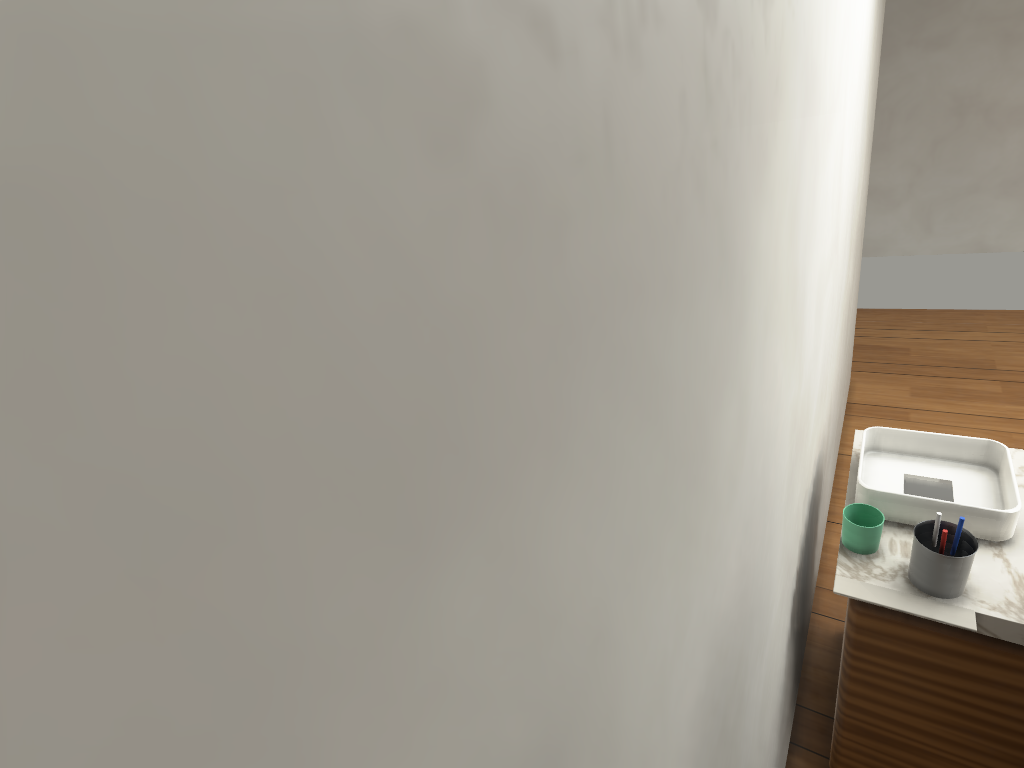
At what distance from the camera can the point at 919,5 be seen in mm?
3938

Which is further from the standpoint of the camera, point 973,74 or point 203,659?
point 973,74

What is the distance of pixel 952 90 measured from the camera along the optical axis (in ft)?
13.35

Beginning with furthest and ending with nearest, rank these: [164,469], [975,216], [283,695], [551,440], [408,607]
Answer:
[975,216], [551,440], [408,607], [283,695], [164,469]

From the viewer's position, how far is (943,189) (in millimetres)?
4391

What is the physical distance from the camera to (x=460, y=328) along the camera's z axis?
0.16 metres

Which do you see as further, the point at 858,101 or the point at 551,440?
the point at 858,101

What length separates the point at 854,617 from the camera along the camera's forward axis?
122.3 cm

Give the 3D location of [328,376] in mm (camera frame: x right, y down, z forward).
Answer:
(-43, -2, 123)

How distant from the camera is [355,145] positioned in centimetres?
12.3

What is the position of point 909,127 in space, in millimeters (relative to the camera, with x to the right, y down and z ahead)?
(3286, -2120, 4310)

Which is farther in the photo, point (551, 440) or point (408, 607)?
point (551, 440)

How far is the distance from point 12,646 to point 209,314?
60 mm

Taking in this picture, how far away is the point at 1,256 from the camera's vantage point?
0.247 ft

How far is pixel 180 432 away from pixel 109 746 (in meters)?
0.06

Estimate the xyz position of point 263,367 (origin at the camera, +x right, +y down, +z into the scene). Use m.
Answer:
(-0.052, -0.003, 0.109)

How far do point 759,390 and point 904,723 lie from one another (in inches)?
50.77

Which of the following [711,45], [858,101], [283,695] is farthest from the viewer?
[858,101]

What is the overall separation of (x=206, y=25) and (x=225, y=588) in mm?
108

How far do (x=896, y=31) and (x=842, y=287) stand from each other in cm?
388.8

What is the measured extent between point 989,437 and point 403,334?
3466mm

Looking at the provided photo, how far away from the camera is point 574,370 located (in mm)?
224

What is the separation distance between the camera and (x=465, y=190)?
15.6 centimetres
